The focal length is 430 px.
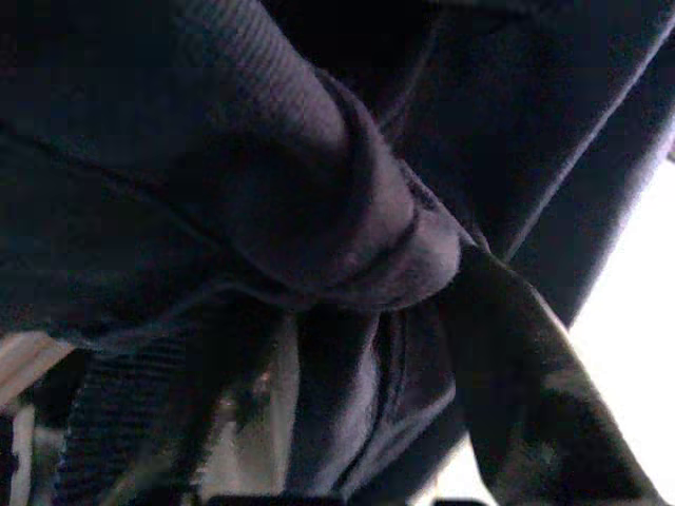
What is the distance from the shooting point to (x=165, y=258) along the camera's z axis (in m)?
0.07

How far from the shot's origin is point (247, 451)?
0.06 m

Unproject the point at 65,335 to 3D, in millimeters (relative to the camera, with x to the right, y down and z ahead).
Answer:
(-50, 17, 79)

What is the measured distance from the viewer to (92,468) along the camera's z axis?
8.0 cm

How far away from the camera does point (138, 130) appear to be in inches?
2.06

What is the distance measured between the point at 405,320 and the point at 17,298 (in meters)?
0.07

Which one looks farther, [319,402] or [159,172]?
[319,402]

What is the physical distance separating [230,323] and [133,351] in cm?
2.8

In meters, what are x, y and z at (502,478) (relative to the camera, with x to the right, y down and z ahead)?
(0.025, 0.035, 0.063)

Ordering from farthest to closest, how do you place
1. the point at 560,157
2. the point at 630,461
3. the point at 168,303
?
the point at 560,157, the point at 168,303, the point at 630,461

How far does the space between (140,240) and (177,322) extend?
0.02 meters

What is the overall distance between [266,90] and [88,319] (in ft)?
0.18

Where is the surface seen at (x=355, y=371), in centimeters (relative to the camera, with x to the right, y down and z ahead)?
(0.4, 2.6, 8.7)

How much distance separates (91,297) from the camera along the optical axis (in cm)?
7.2

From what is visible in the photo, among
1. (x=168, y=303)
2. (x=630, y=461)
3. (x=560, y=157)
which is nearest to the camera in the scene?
(x=630, y=461)

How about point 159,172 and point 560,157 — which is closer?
point 159,172

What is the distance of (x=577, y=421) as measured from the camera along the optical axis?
0.176 ft

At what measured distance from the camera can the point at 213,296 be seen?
7.2 centimetres

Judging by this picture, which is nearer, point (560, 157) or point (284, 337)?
point (284, 337)

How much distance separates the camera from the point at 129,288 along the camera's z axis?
0.233ft

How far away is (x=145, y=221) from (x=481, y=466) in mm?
65

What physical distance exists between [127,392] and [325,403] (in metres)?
0.04

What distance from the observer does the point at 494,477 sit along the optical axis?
6.5cm
